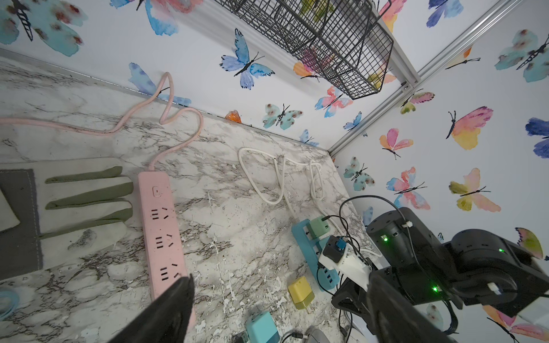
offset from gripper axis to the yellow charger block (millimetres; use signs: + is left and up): (-47, -284)
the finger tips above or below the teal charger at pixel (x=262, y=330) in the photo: above
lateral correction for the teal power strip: right
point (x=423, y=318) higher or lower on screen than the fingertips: lower
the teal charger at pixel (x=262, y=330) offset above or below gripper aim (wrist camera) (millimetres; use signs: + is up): -259
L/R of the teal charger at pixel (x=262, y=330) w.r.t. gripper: left
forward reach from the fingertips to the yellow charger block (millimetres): 188
